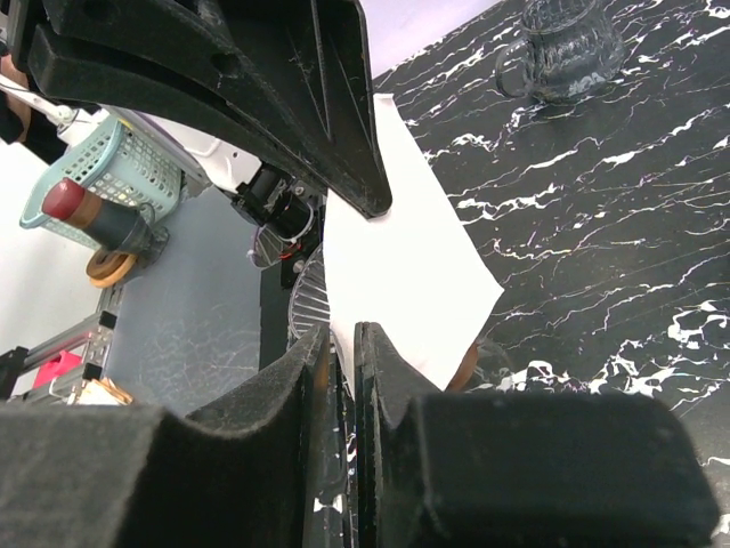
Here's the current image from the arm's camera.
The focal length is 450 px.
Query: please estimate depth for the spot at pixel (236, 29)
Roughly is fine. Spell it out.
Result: five inches
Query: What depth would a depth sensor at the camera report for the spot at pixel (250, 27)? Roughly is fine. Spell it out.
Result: six inches
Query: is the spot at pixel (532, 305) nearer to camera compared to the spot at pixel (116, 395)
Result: yes
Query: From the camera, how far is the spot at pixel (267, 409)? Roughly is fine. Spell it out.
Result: three inches
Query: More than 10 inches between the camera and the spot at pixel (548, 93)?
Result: yes
